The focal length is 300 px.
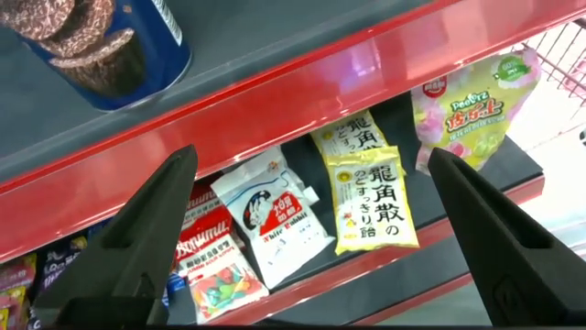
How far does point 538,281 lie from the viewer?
7.2cm

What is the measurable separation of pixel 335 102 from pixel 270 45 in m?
0.05

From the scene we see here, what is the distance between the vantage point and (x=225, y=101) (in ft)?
0.51

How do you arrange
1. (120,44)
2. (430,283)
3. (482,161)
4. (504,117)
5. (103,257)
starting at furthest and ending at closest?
(430,283) → (482,161) → (504,117) → (120,44) → (103,257)

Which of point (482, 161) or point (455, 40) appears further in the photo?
point (482, 161)

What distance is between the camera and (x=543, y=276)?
72 mm

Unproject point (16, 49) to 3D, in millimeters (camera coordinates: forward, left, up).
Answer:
(238, 218, 98)

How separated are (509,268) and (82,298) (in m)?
0.10

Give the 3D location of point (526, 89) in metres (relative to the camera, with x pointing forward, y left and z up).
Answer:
(0.419, -0.325, 0.118)

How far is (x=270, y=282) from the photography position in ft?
1.64

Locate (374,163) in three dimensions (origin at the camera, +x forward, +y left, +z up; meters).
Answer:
(0.550, -0.149, 0.018)

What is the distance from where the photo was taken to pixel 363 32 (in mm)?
155

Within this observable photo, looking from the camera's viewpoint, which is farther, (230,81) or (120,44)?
(230,81)

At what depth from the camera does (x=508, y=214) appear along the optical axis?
91 mm

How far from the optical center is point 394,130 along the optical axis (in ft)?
1.96

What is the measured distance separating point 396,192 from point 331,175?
116mm

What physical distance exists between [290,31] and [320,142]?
1.466ft

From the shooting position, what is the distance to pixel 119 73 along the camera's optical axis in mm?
140

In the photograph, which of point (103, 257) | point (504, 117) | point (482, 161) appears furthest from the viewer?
point (482, 161)

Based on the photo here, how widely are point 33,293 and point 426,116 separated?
771mm

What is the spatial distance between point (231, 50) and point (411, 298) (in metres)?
0.83

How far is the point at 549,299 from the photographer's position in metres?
0.07

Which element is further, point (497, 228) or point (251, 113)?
point (251, 113)
